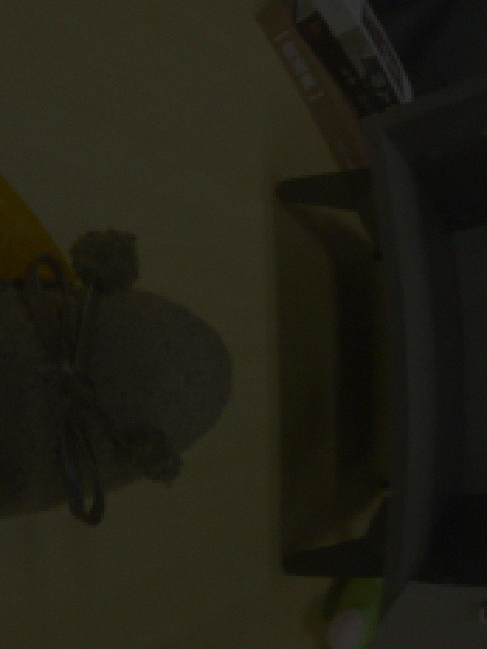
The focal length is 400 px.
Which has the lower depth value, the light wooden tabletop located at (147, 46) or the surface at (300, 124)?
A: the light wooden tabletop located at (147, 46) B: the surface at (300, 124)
A
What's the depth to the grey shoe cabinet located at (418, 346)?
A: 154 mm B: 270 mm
B
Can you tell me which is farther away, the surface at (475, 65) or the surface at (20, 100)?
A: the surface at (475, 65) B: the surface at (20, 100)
A
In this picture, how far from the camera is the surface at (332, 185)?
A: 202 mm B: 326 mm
B
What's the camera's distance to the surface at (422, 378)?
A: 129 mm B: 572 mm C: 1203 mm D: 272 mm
D
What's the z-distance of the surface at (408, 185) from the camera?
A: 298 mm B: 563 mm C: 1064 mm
A
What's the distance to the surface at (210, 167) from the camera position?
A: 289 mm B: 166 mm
A
